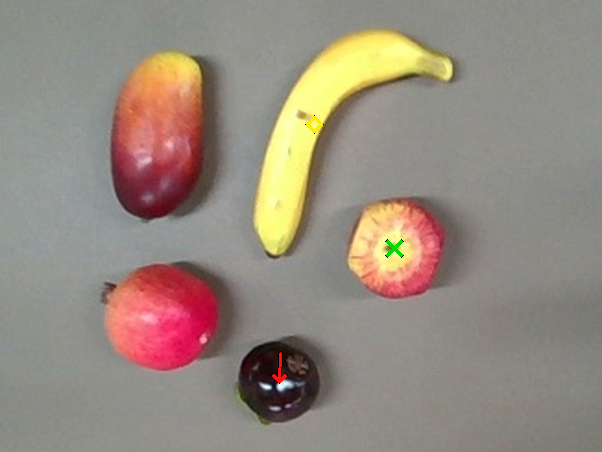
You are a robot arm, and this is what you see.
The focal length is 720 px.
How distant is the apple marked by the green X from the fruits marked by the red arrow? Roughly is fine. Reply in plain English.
My estimate is 13cm.
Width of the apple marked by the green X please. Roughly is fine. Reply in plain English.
6cm
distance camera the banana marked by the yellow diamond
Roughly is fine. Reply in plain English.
Approximately 51cm.
